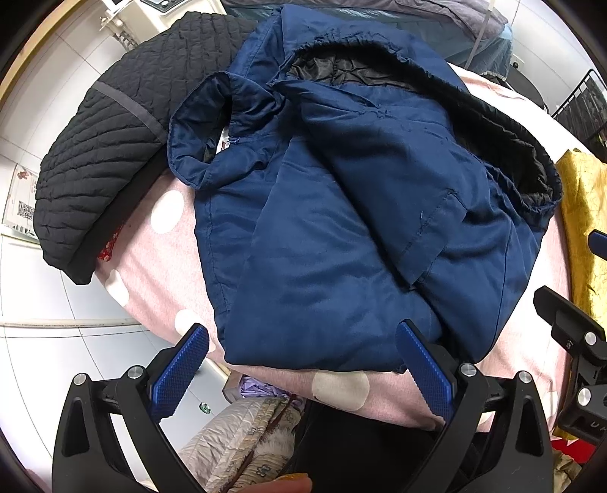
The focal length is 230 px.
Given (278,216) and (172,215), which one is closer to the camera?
(278,216)

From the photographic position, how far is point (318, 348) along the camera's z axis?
0.229 meters

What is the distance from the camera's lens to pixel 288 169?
0.271m

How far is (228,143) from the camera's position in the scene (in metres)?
0.335

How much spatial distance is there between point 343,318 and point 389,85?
1.069ft

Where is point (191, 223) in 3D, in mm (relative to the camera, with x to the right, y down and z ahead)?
(-177, -49, 341)

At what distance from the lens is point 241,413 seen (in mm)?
563

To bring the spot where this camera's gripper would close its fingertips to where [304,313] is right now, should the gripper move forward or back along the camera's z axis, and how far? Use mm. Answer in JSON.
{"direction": "forward", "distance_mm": 100}

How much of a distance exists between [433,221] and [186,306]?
13.40 inches

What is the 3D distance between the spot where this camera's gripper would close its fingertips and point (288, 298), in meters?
0.105

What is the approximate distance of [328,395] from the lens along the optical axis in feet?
0.872

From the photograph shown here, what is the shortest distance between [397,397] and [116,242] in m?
0.564

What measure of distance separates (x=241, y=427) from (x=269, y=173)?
2.094 feet

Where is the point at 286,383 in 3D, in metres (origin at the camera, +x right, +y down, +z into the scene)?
(-0.022, 0.172, 0.280)

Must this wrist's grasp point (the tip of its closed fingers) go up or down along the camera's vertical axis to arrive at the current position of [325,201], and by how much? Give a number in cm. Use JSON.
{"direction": "up", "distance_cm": 9.5}

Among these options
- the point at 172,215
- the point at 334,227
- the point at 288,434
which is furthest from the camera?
the point at 288,434

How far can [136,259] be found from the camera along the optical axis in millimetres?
352

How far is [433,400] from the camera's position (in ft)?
0.220

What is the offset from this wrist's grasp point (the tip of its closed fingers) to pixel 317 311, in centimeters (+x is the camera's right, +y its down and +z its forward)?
(1.5, 2.2, 9.9)

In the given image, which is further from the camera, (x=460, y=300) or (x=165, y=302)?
(x=165, y=302)

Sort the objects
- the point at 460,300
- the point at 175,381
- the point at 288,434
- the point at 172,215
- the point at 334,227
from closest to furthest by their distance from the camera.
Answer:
the point at 175,381 < the point at 460,300 < the point at 334,227 < the point at 172,215 < the point at 288,434

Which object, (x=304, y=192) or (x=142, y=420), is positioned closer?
(x=142, y=420)

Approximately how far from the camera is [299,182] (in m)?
0.268

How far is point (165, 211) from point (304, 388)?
1.180 feet

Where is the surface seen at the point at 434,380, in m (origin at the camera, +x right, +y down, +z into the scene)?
(0.050, 0.048, 0.069)

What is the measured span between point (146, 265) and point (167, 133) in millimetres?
227

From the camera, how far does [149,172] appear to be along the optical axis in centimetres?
32.0
